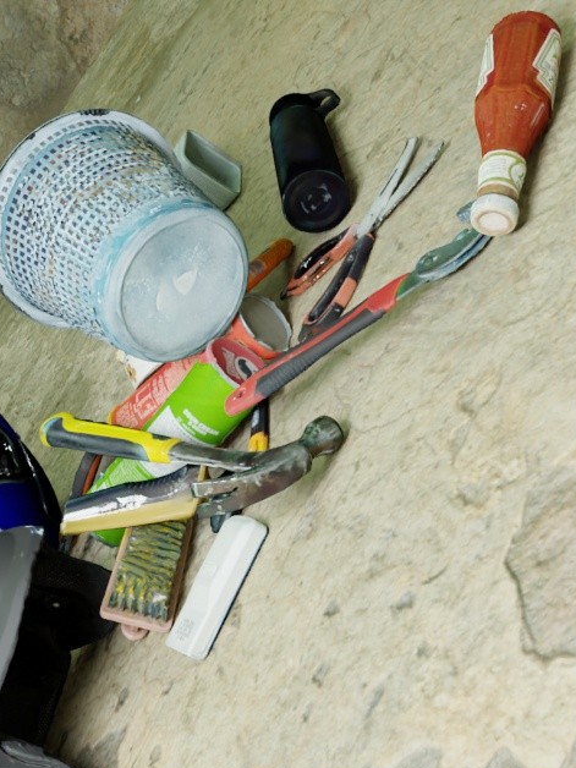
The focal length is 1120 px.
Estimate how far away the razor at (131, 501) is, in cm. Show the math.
Opposite edges: (62, 516), (200, 496)
Actual size parallel to the image plane ≈ 12.1 cm
Size in the image = √((200 − 62)² + (516 − 496)²) = 139 px
Distance from the camera = focal length × actual size / size in the image = 1120 × 12.1 / 139 = 97.5 cm
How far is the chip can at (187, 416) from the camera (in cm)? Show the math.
Opposite edges: (92, 490), (261, 359)
Actual size parallel to the image plane ≈ 20.4 cm
Size in the image = √((261 − 92)² + (490 − 359)²) = 214 px
Distance from the camera = focal length × actual size / size in the image = 1120 × 20.4 / 214 = 106.8 cm
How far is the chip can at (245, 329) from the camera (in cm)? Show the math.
Opposite edges: (108, 420), (289, 323)
Actual size parallel to the image plane ≈ 20.6 cm
Size in the image = √((289 − 108)² + (420 − 323)²) = 205 px
Distance from the camera = focal length × actual size / size in the image = 1120 × 20.6 / 205 = 112.5 cm
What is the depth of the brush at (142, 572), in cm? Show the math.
Opposite edges: (163, 522), (132, 640)
Actual size parallel to the image plane ≈ 11.1 cm
Size in the image = √((163 − 132)² + (640 − 522)²) = 122 px
Distance from the camera = focal length × actual size / size in the image = 1120 × 11.1 / 122 = 101.9 cm
